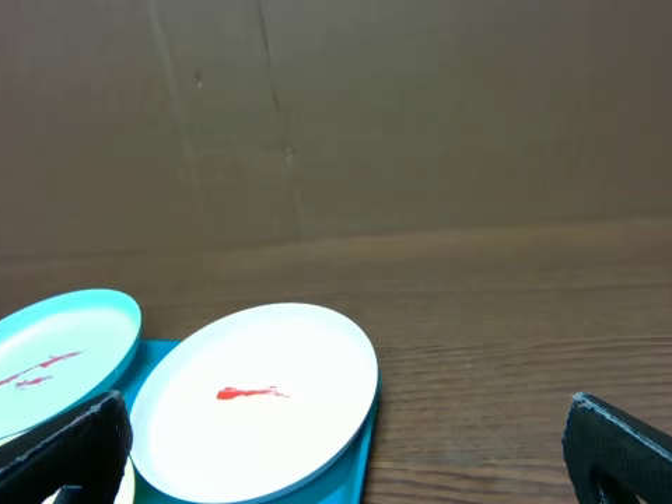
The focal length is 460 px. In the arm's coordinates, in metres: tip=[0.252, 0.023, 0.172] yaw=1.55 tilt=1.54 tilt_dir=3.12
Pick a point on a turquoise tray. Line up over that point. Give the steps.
Turquoise tray: at (346, 476)
Going straight down, the gripper lands: below the image
Error right in the image ≈ -0.022 m
Error up in the image ≈ 0.119 m
Image right, in the arm's axes = (cos(yaw), sin(yaw)) = (cos(1.55), sin(1.55)) = (0.021, 1.000)
Image up, in the arm's axes = (-sin(yaw), cos(yaw)) = (-1.000, 0.021)
Move = error right × image right + error up × image up = -0.022 × (0.021, 1.000) + 0.119 × (-1.000, 0.021) = (-0.119, -0.020) m
New position = tip + move = (0.252, 0.023) + (-0.119, -0.020) = (0.133, 0.003) m
Distance to move = √((-0.119)² + (-0.020)²) = 0.121 m
Lined up before the move (within 0.02 m)? 0.121 ≥ 0.02, so no
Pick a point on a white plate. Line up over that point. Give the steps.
White plate: at (254, 403)
Going straight down, the gripper lands: below the image
Error right in the image ≈ -0.092 m
Error up in the image ≈ 0.183 m
Image right, in the arm's axes = (cos(yaw), sin(yaw)) = (cos(1.55), sin(1.55)) = (0.021, 1.000)
Image up, in the arm's axes = (-sin(yaw), cos(yaw)) = (-1.000, 0.021)
Move = error right × image right + error up × image up = -0.092 × (0.021, 1.000) + 0.183 × (-1.000, 0.021) = (-0.185, -0.088) m
New position = tip + move = (0.252, 0.023) + (-0.185, -0.088) = (0.067, -0.065) m
Distance to move = √((-0.185)² + (-0.088)²) = 0.205 m
Lined up before the move (within 0.02 m)? 0.205 ≥ 0.02, so no
